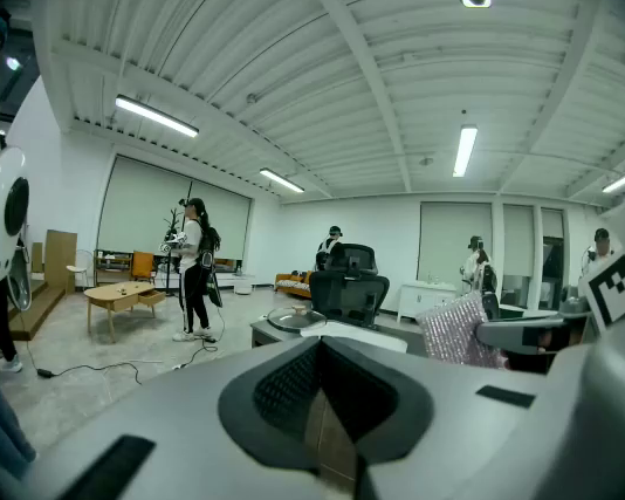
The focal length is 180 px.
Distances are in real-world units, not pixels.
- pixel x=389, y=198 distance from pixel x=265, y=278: 4.19 m.
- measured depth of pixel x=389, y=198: 3.94 m.
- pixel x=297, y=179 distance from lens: 4.15 m.
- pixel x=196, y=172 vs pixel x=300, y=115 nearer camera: Pixel x=300, y=115.
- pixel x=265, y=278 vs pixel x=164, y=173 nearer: Pixel x=164, y=173.
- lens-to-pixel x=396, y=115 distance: 1.75 m.
